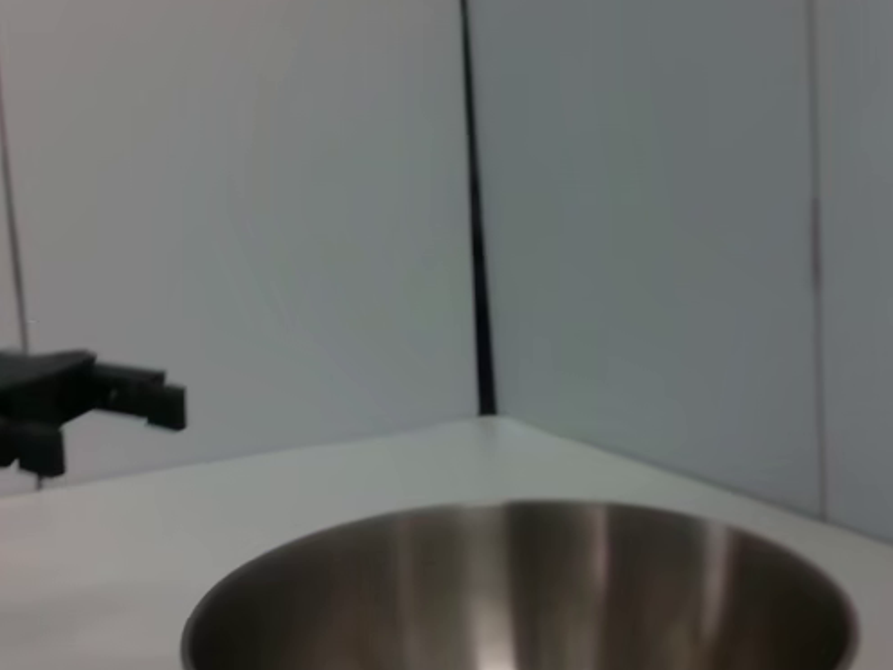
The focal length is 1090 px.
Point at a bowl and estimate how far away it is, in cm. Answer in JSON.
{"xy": [528, 606], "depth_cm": 46.4}
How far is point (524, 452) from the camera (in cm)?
92.7
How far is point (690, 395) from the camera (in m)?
0.82
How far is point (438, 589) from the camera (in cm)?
46.7
